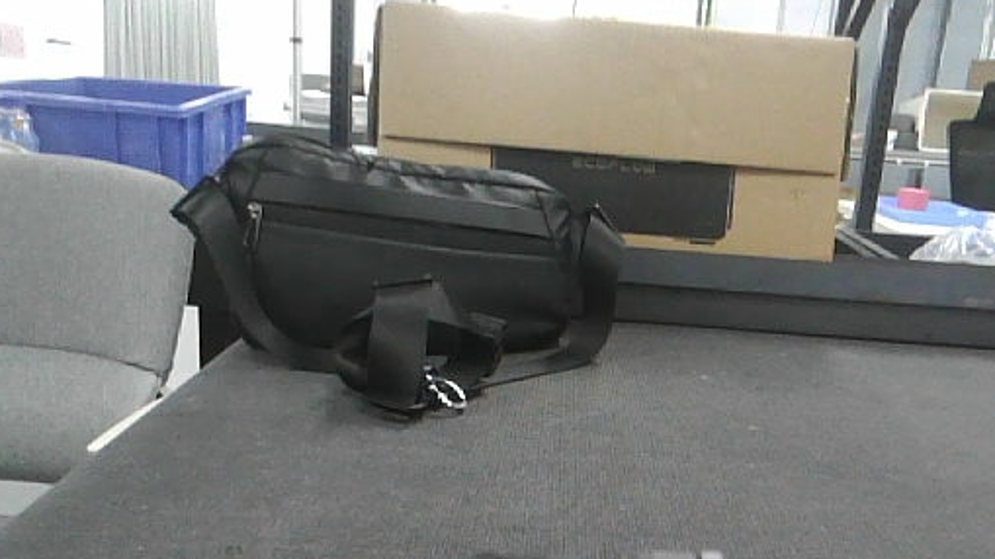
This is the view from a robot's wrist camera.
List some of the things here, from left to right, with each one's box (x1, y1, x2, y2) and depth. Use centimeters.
- black sling bag: [172, 139, 624, 414]; 68.5 cm
- cardboard box: [375, 2, 854, 260]; 91.2 cm

